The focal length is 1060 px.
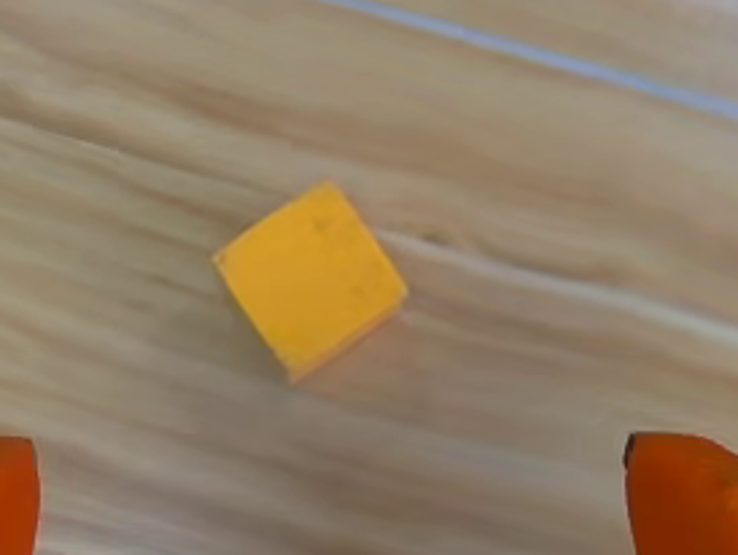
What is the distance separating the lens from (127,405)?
1.036 feet

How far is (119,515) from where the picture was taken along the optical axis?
1.013 ft

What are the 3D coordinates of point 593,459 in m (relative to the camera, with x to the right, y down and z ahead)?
(0.068, 0.055, 0.321)

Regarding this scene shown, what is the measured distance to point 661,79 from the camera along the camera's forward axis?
34.5 centimetres

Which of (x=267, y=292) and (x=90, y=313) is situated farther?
(x=90, y=313)

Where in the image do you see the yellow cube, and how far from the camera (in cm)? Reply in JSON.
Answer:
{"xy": [311, 278], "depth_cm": 28.8}

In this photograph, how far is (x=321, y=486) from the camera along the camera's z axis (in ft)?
1.03

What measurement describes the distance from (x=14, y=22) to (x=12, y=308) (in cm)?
9.1

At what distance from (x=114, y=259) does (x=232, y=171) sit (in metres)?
0.05

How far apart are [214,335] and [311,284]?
4.9cm

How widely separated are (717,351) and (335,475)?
12.3 centimetres

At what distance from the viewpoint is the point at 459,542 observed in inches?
12.34

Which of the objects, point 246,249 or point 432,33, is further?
point 432,33

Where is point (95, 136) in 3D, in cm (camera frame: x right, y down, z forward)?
(-8.5, -4.4, 33.2)

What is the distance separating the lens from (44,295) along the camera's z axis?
12.63 inches

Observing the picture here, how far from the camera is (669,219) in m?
0.34

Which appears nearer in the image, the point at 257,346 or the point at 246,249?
the point at 246,249

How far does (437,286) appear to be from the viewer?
32.8cm
